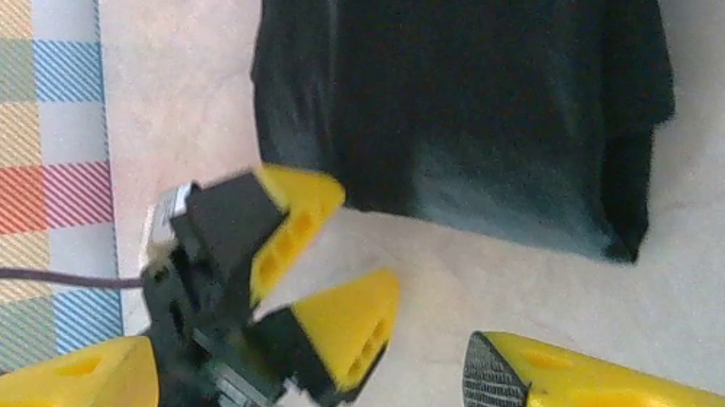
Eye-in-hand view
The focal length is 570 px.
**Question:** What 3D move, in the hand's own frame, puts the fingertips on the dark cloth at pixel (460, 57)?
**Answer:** 61 millimetres right, then 6 millimetres up, then 152 millimetres forward

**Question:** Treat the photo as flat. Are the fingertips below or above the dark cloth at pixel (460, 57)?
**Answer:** below

